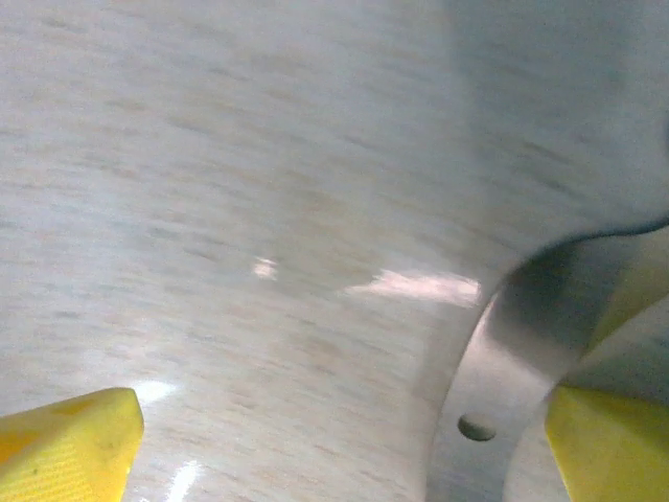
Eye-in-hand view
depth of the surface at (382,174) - 8 cm
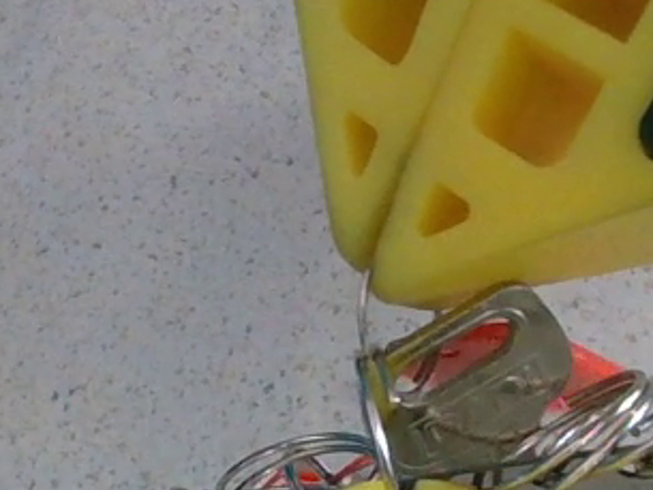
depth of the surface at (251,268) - 36 cm
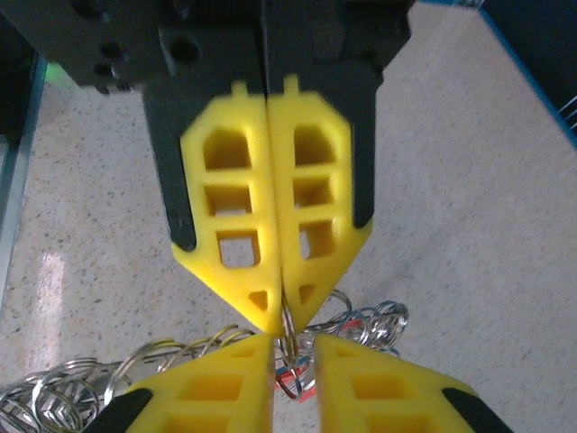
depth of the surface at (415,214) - 39 cm
